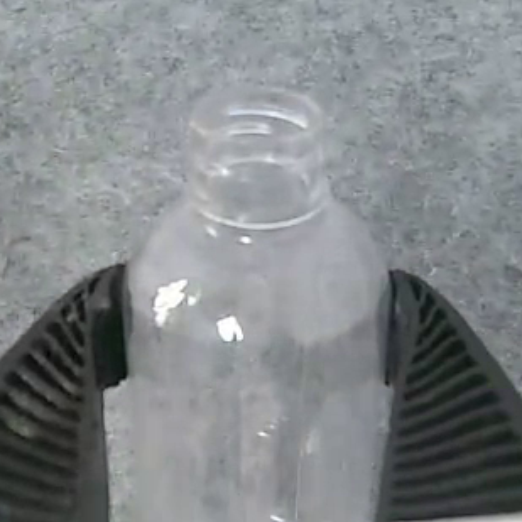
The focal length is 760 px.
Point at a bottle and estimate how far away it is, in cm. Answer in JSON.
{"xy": [233, 463], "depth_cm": 13.6}
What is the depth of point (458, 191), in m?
0.259
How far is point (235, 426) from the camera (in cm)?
13.3
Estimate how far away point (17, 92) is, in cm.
29.6
